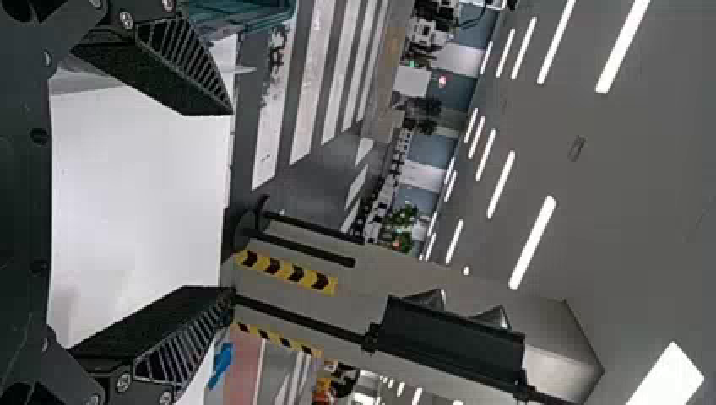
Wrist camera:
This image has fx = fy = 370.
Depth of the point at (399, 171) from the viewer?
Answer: 15.25m.
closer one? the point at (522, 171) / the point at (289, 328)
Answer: The point at (289, 328).
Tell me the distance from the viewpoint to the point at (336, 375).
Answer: 10.82m.
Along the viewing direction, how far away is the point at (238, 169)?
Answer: 2.45m.
